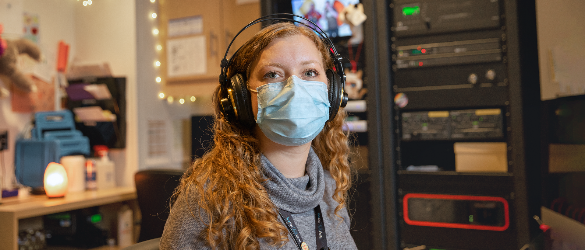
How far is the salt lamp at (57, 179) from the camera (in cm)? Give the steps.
Edges: (54, 162), (54, 197)
Physical span ≈ 18.6 cm
Span in pixels = 197 - 162 = 35 px
Focal length ≈ 380 px
Distance from the camera = focal length × physical span / span in pixels = 380 × 18.6 / 35 = 201.9 cm
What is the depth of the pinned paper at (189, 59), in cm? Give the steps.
Edges: (186, 37), (186, 76)
Physical span ≈ 26.7 cm
Span in pixels = 76 - 37 = 39 px
Distance from the camera = focal length × physical span / span in pixels = 380 × 26.7 / 39 = 260.2 cm
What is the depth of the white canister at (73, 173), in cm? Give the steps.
Edges: (72, 155), (72, 192)
Physical span ≈ 21.7 cm
Span in pixels = 192 - 155 = 37 px
Distance from the camera = focal length × physical span / span in pixels = 380 × 21.7 / 37 = 222.9 cm
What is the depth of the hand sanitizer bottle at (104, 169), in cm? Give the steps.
Edges: (102, 144), (107, 188)
Physical span ≈ 27.5 cm
Span in pixels = √((107 - 102)² + (188 - 144)²) = 44 px
Distance from the camera = focal length × physical span / span in pixels = 380 × 27.5 / 44 = 237.5 cm
